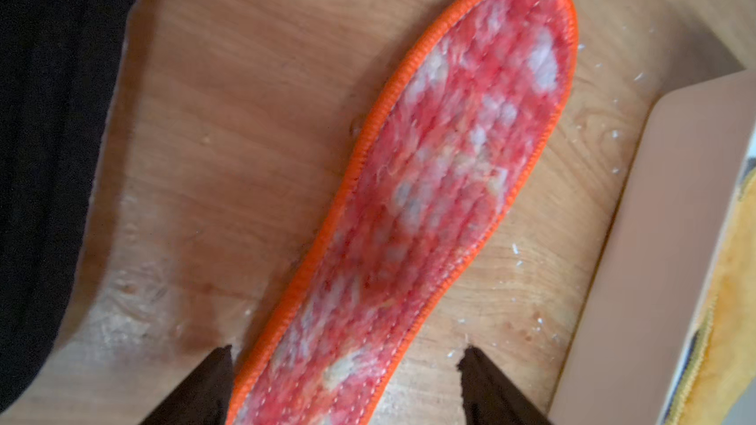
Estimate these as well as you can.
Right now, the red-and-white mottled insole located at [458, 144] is 8.8 cm from the gripper tips.
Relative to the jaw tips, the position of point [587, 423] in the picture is lower.
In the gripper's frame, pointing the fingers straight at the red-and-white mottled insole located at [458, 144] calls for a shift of 4.7 cm to the right and 5.0 cm up.
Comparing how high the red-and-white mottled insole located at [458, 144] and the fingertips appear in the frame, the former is higher.
